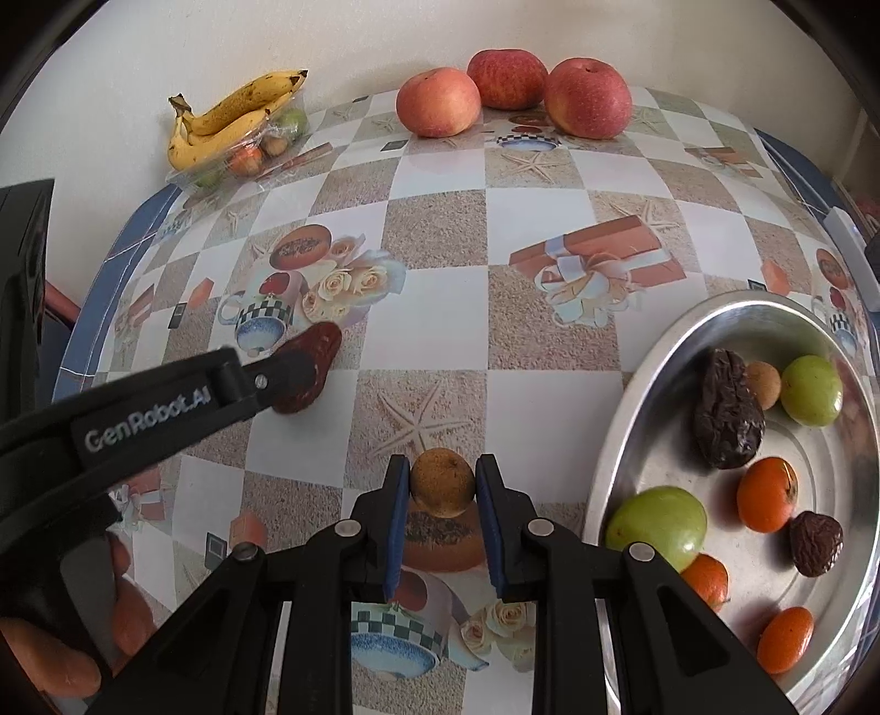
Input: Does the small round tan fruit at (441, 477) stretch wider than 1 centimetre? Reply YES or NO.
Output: YES
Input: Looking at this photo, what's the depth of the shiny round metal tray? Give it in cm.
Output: 13
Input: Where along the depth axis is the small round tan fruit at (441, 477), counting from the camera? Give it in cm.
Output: 11
